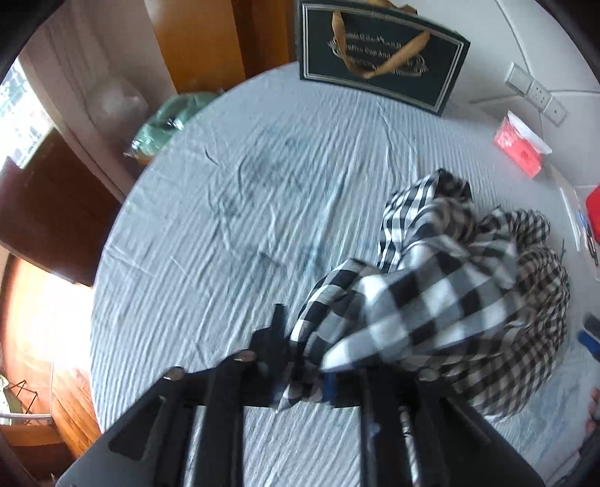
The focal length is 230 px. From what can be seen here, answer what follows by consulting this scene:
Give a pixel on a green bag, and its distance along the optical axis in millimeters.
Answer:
(164, 124), 491 millimeters

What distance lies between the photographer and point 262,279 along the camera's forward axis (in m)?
0.221

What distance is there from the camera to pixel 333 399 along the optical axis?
75 mm

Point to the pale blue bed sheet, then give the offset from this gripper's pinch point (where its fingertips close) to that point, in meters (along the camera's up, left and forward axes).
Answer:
(262, 187), offset (0.111, 0.043, 0.132)

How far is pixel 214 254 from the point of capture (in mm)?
232

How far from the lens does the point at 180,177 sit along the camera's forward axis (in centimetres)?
27.6

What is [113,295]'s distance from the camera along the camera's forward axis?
0.216 metres

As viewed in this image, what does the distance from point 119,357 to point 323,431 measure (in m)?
0.239

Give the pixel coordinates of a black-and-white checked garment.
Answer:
[431, 299]

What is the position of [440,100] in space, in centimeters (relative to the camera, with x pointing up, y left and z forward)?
(27.3, -25.4, 28.8)

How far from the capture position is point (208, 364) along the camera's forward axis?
191 millimetres

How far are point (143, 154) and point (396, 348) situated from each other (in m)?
0.732

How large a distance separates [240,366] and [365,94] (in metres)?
0.449

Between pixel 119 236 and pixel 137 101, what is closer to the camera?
pixel 119 236

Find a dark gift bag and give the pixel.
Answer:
[379,56]

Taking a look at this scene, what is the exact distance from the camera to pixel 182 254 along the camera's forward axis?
0.233 meters

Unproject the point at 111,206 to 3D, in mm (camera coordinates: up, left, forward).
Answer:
(292, 1186, 1085)

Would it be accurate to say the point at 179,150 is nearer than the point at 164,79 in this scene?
Yes

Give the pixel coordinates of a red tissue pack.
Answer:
(519, 146)

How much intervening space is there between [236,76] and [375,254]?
647 mm

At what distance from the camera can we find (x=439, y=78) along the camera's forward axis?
0.249 m

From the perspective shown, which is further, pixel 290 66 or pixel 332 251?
pixel 290 66
